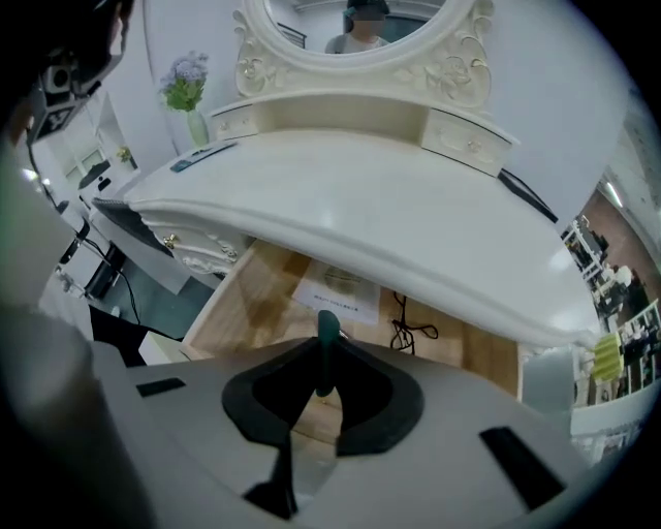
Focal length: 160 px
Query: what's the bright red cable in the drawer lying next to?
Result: The cable is black, not red, and it's lying next to a sheet of paper.
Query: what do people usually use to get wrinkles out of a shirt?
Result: A clothes iron
Query: What's the camera's distance to pixel <201, 240> in m? Leave out the unit.
Result: 0.203
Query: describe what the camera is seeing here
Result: A gripper is in front of a white vanity table with an ornate mirror and an open wooden drawer holding a sheet of paper and a black cable.
Query: From the paper card located at <341, 292>, how far is pixel <295, 308> in m? Leave out the unit.
Result: 0.062
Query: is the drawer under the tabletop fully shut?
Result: No, it's pulled open.
Query: Who's closer to the camera, the paper card located at <341, 292> or the drawer floor located at <253, 300>?
Result: drawer floor
